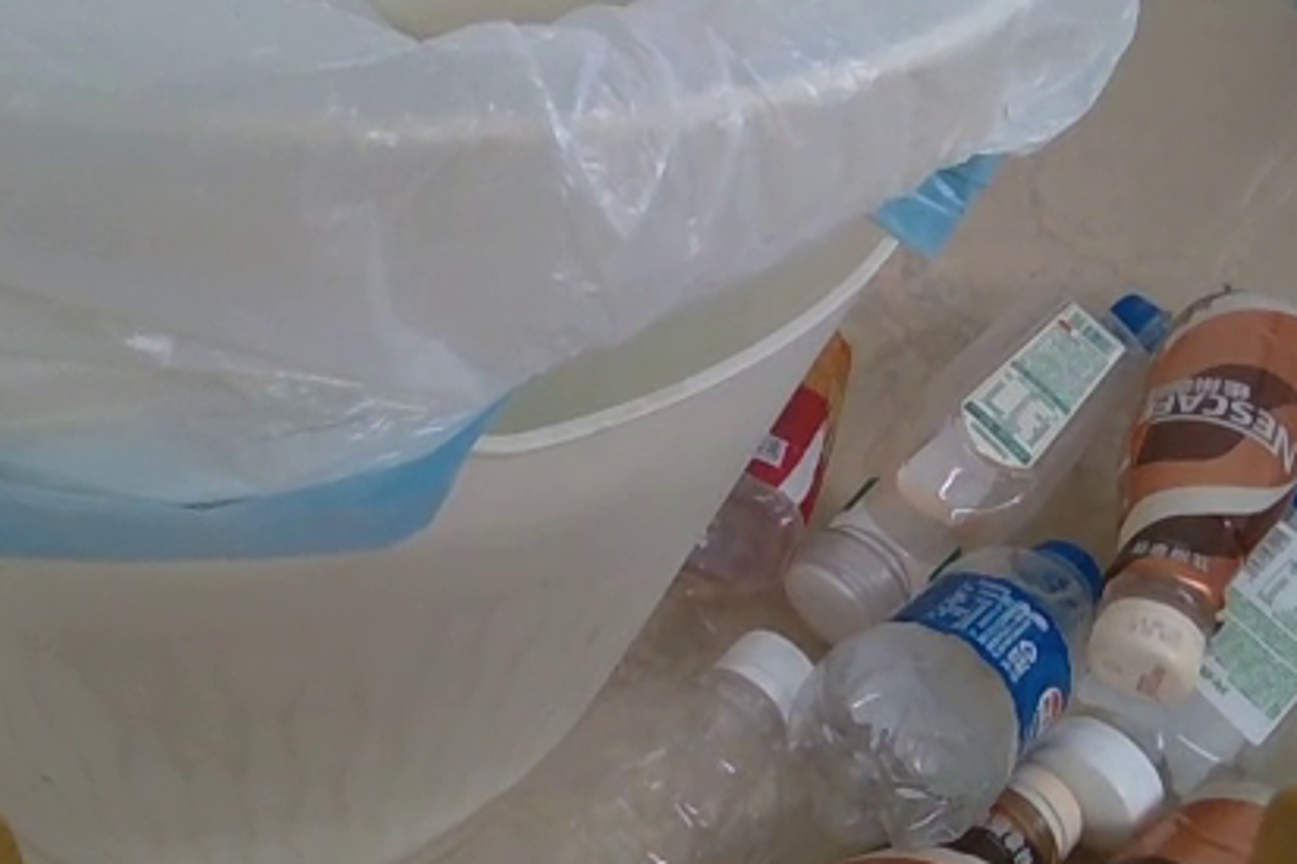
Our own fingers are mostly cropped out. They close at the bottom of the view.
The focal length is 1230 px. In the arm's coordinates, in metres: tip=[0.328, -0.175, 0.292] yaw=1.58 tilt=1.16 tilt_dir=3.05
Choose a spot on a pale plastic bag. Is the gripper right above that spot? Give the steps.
Pale plastic bag: at (566, 199)
Spot straight below the gripper: below the image
Gap right in the image ≈ -0.011 m
Gap up in the image ≈ 0.049 m
Image right, in the arm's axes = (cos(yaw), sin(yaw)) = (cos(1.58), sin(1.58)) = (-0.009, 1.000)
Image up, in the arm's axes = (-sin(yaw), cos(yaw)) = (-1.000, -0.009)
Move = gap right × image right + gap up × image up = -0.011 × (-0.009, 1.000) + 0.049 × (-1.000, -0.009) = (-0.049, -0.011) m
Goal = tip + move = (0.328, -0.175) + (-0.049, -0.011) = (0.279, -0.186) m
Length of the move = √((-0.049)² + (-0.011)²) = 0.050 m
Lined up (within 0.02 m)? 0.050 ≥ 0.02, so no
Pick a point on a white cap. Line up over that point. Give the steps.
White cap: at (767, 670)
Spot straight below the gripper: below the image
Gap right in the image ≈ 0.094 m
Gap up in the image ≈ 0.141 m
Image right, in the arm's axes = (cos(yaw), sin(yaw)) = (cos(1.58), sin(1.58)) = (-0.009, 1.000)
Image up, in the arm's axes = (-sin(yaw), cos(yaw)) = (-1.000, -0.009)
Move = gap right × image right + gap up × image up = 0.094 × (-0.009, 1.000) + 0.141 × (-1.000, -0.009) = (-0.142, 0.093) m
Goal = tip + move = (0.328, -0.175) + (-0.142, 0.093) = (0.186, -0.082) m
Length of the move = √((-0.142)² + 0.093²) = 0.170 m
Already lined up (within 0.02 m)? 0.170 ≥ 0.02, so no
